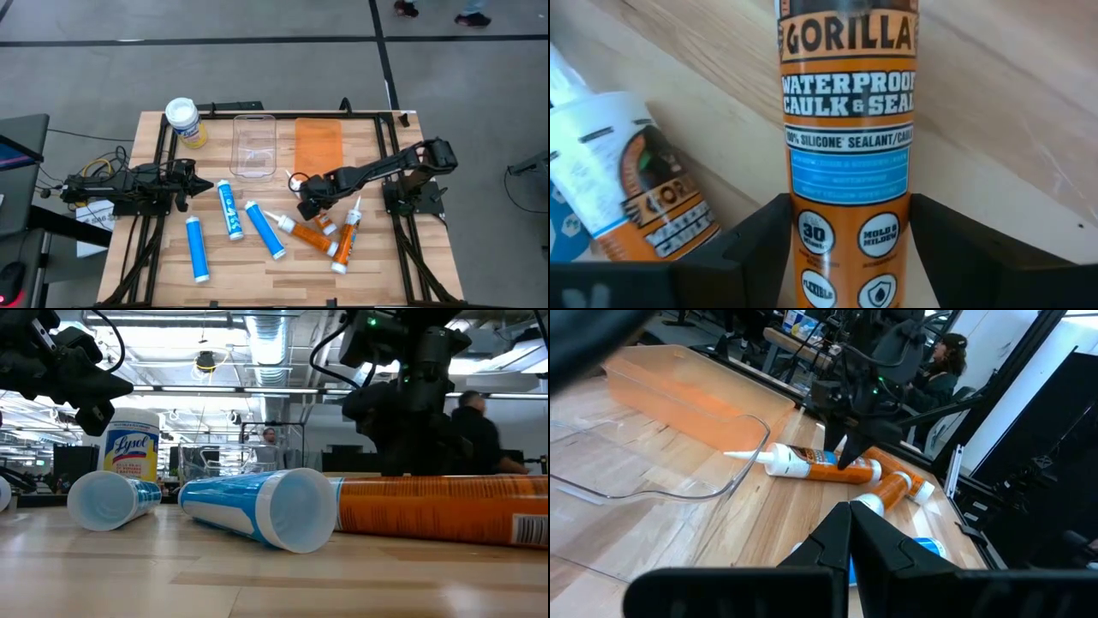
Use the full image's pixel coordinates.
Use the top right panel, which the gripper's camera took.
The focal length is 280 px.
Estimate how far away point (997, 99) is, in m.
0.109
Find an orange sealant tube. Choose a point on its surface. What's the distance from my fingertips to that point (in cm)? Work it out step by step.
Where the fingertips would meet: at (851, 203), depth ≈ 10.9 cm
Orange sealant tube: at (848, 163), depth ≈ 8.2 cm
Ahead = object depth − fingertip depth = 8.2 − 10.9 = -2.7 cm
Right of the fingertips ≈ -0.4 cm
Down from the fingertips ≈ -1.6 cm
Total distance = √(ahead² + right² + down²) = √((-2.7)² + (-0.4)² + (-1.6)²) = 3.2 cm
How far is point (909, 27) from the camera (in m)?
0.080
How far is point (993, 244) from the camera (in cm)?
6.5
